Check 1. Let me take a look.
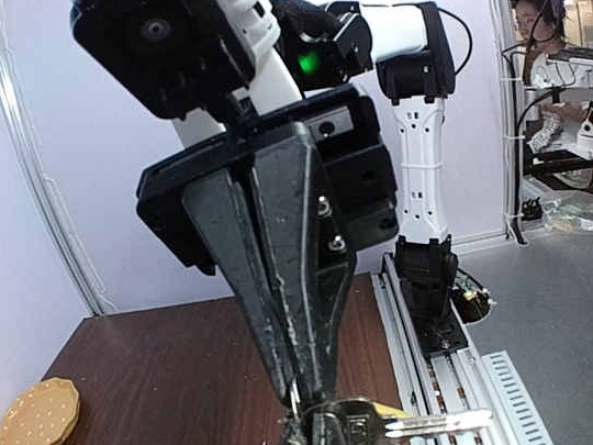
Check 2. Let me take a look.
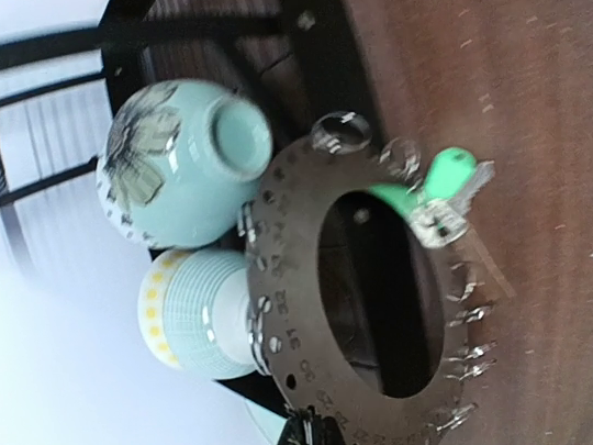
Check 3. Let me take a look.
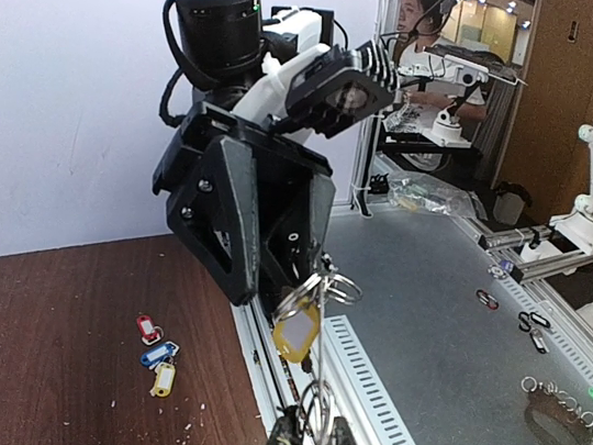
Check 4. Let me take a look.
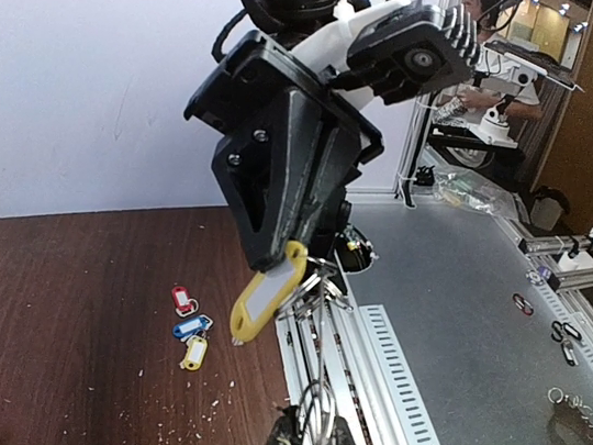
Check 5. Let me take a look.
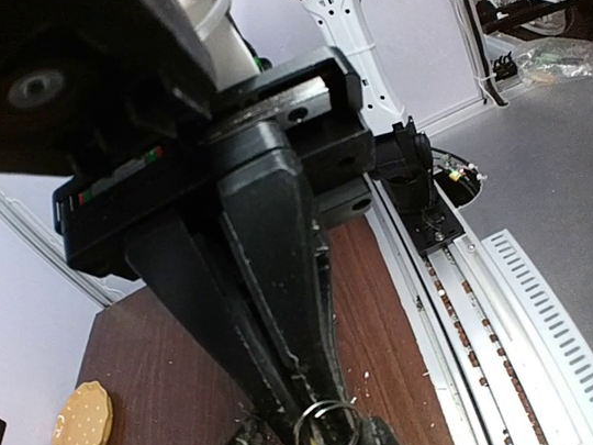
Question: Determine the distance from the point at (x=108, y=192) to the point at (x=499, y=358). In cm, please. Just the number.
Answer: 37.7

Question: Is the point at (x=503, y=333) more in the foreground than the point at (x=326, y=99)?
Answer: No

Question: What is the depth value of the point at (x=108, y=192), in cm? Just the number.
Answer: 9.1

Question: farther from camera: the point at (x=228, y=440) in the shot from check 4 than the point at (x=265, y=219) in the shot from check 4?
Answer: Yes

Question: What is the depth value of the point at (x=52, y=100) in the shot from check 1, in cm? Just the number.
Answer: 65.7

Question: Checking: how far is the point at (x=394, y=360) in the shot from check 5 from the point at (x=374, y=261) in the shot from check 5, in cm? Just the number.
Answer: 15.7

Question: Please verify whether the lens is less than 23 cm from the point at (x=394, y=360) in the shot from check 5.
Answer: No

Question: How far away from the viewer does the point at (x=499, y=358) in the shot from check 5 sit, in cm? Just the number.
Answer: 32.2

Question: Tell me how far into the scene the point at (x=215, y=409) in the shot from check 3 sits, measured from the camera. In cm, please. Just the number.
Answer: 39.8

